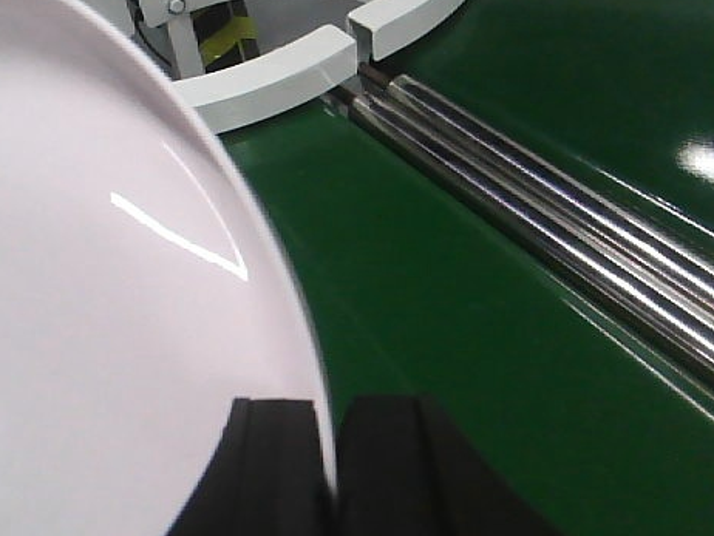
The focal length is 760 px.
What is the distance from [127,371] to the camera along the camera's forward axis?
0.495 ft

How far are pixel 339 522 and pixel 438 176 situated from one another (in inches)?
19.66

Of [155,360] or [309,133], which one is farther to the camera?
[309,133]

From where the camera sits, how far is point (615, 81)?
628 millimetres

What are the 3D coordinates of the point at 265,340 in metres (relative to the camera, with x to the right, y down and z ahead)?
(-0.017, 0.013, 0.141)

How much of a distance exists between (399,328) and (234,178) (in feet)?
1.181

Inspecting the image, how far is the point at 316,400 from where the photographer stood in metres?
0.118

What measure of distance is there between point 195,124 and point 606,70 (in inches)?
22.94

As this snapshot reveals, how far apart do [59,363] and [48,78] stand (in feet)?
0.187

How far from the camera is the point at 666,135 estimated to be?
58.2 centimetres

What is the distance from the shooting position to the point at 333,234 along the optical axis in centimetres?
54.0

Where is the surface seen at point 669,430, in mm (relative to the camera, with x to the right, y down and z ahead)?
(169, 88, 424)

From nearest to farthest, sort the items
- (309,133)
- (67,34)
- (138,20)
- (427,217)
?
1. (67,34)
2. (427,217)
3. (309,133)
4. (138,20)

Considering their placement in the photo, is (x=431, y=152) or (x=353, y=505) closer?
(x=353, y=505)

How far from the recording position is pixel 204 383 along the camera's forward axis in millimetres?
146

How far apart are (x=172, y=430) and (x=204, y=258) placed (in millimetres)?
35

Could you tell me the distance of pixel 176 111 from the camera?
0.418ft

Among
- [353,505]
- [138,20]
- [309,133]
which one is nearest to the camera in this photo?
[353,505]

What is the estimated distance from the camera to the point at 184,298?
145 millimetres

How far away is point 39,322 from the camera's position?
155 millimetres

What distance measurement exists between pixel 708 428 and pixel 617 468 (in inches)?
2.23

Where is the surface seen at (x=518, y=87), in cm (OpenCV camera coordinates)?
(13.3, -15.0, 63.5)

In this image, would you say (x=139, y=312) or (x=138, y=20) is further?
(x=138, y=20)
